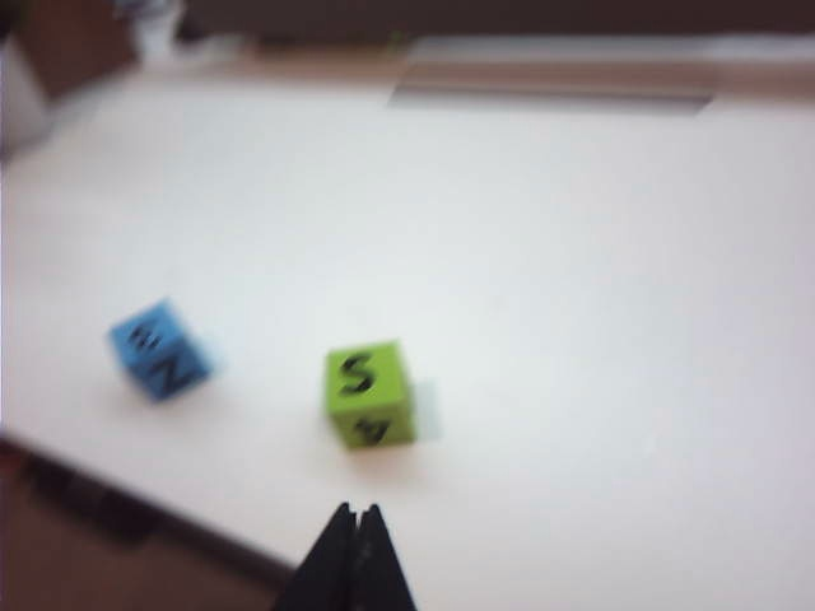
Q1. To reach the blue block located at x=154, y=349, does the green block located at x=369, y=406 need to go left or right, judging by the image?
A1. left

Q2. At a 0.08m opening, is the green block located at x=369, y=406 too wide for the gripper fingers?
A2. no

